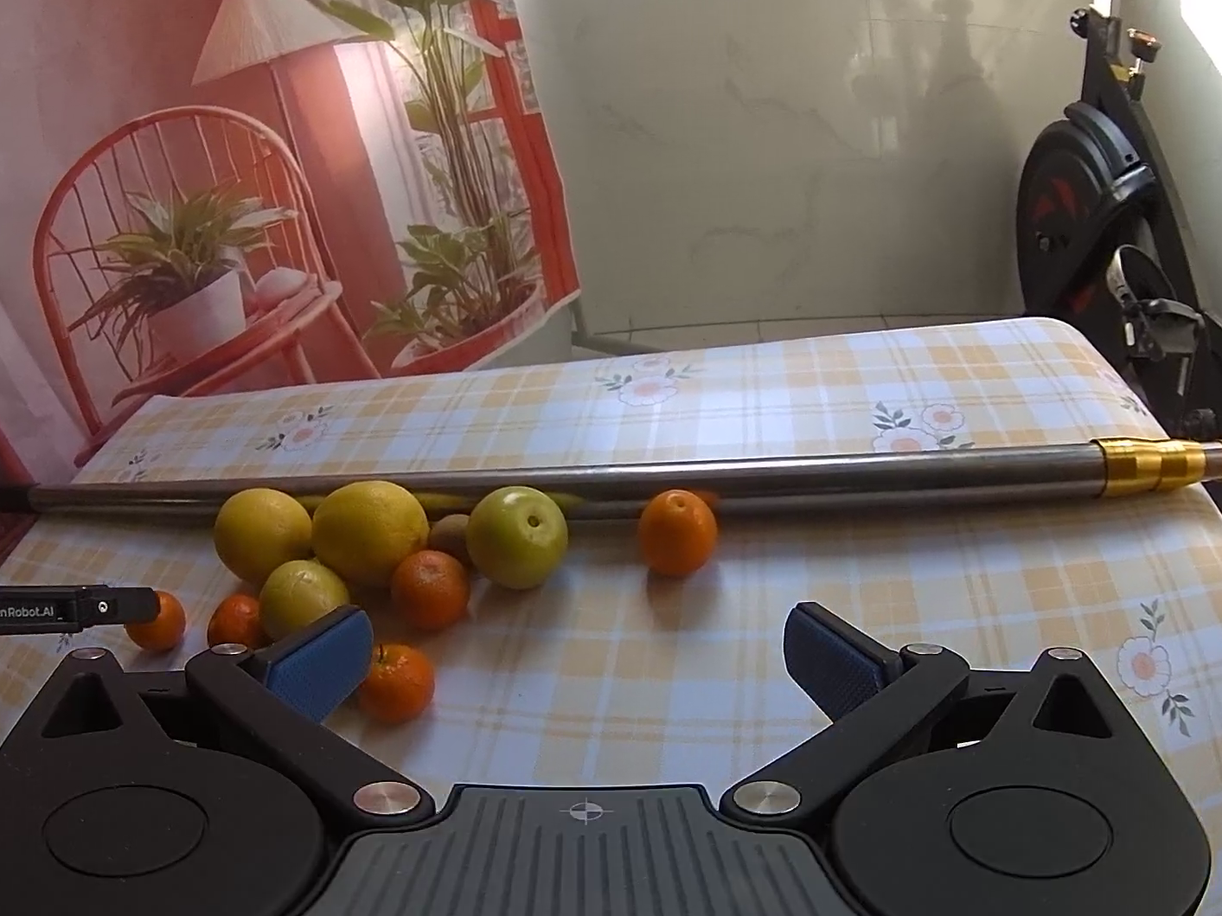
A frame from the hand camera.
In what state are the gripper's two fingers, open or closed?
Open, spread apart.
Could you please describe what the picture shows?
The picture shows a black two-fingered gripper in front of a table with a floral checked cloth, on which several fruits and a metal pole rest, with a printed backdrop and an exercise bike behind.
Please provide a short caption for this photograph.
A robotic gripper faces assorted fruit on a checked tablecloth.
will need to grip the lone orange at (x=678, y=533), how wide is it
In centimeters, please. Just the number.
3.6
